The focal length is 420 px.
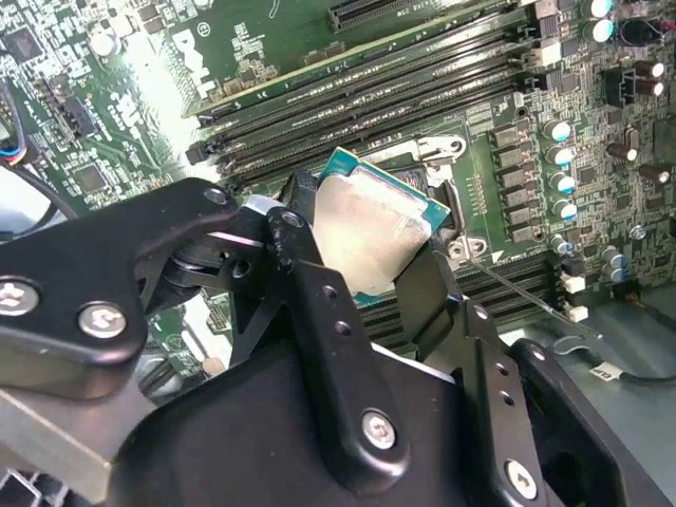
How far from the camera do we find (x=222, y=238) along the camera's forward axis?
3.92 inches

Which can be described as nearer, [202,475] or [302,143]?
[202,475]

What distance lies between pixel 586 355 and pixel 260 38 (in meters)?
0.222

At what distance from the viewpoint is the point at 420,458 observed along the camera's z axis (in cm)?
6.9

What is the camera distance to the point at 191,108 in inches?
7.25

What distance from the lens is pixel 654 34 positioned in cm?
15.9

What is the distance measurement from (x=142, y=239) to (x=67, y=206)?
15.0 centimetres

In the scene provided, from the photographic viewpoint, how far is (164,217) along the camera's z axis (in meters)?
0.087

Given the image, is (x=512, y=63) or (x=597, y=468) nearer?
(x=597, y=468)

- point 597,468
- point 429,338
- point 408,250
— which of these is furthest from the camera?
point 408,250

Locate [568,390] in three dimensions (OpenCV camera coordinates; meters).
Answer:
(0.057, 0.034, 0.102)

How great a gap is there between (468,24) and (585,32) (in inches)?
1.96

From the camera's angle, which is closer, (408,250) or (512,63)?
(408,250)

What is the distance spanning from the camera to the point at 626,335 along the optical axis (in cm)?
21.8

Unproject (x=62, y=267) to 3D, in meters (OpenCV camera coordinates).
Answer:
(-0.042, 0.002, 0.064)

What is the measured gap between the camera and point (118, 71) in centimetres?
17.7

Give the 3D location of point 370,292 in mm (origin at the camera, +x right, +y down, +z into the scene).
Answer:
(13, 15, 159)

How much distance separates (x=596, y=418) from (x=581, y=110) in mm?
147

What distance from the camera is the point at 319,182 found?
13.6 centimetres

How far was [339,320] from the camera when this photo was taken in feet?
0.260

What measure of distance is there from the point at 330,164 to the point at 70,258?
83 millimetres

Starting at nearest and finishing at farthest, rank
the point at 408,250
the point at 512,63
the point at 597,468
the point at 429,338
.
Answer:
the point at 597,468 < the point at 429,338 < the point at 408,250 < the point at 512,63

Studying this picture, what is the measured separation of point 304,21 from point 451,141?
8.2 centimetres
